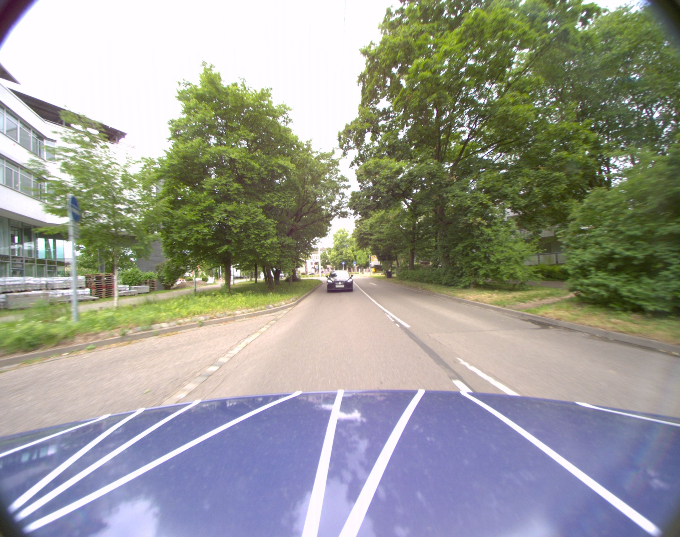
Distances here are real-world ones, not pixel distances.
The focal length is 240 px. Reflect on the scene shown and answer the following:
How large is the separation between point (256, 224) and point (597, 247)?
37.4 ft

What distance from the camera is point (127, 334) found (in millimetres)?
5346

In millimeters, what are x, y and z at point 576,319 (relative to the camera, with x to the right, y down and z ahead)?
(6157, 1255, 6248)

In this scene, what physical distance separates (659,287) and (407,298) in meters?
8.75

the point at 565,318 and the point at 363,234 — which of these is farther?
the point at 363,234

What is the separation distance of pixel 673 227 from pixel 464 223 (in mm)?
5685

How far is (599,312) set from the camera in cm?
623

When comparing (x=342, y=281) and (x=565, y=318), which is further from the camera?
(x=342, y=281)

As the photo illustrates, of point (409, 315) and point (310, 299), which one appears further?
point (310, 299)

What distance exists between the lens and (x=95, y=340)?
4.94 meters

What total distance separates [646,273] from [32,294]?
24873 millimetres

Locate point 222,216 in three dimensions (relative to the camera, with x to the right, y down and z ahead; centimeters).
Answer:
(-501, -232, 1008)

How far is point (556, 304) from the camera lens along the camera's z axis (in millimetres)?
8809

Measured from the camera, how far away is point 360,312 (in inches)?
370

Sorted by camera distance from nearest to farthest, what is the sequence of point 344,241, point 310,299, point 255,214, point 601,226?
point 601,226
point 255,214
point 310,299
point 344,241

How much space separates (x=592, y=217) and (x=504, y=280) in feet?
12.5

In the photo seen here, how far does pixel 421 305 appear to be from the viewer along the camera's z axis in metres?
10.6

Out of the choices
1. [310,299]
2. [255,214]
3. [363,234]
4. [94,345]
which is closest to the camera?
[94,345]

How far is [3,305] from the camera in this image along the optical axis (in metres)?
11.7

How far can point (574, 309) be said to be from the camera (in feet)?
23.4

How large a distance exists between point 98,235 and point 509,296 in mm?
14693

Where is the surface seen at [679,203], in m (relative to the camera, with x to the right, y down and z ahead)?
(6.47, -1.29, 4.57)

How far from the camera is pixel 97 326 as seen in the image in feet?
17.2
